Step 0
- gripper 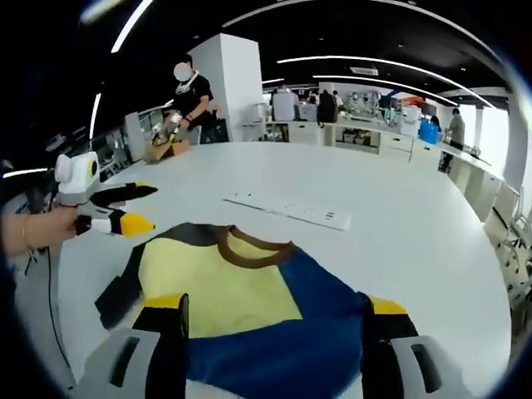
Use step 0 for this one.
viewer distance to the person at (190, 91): 1028mm.
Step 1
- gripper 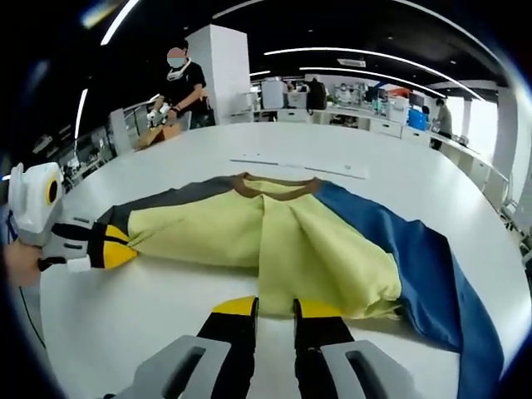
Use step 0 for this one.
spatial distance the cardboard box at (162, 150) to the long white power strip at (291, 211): 1086mm.
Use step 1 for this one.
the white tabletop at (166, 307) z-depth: 112mm.
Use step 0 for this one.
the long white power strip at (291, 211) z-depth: 363mm.
